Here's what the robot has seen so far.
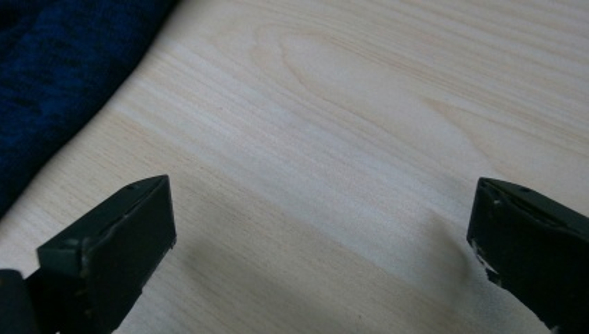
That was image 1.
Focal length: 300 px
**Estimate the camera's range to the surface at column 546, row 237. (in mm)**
approximately 62 mm

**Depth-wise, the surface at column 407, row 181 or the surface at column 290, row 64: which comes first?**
the surface at column 407, row 181

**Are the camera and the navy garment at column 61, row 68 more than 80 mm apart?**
yes

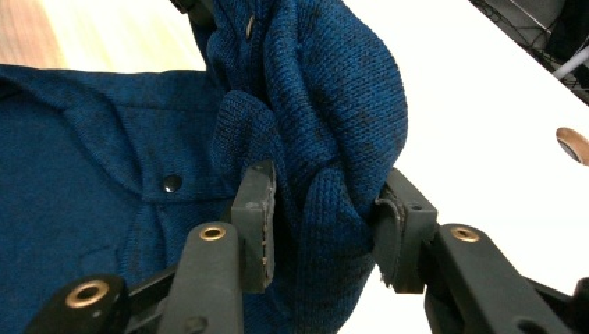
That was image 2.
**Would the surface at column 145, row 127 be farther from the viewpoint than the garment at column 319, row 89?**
yes

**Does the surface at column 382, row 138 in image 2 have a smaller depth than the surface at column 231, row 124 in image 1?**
yes

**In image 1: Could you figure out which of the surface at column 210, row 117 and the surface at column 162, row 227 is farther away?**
the surface at column 210, row 117

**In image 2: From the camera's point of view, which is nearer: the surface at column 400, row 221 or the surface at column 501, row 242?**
the surface at column 400, row 221

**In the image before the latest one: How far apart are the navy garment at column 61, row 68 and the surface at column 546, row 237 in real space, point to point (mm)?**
approximately 177 mm

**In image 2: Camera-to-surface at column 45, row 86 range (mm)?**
approximately 186 mm

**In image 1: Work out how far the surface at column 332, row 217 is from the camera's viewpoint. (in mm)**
approximately 108 mm

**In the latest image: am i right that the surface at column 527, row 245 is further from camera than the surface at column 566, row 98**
no

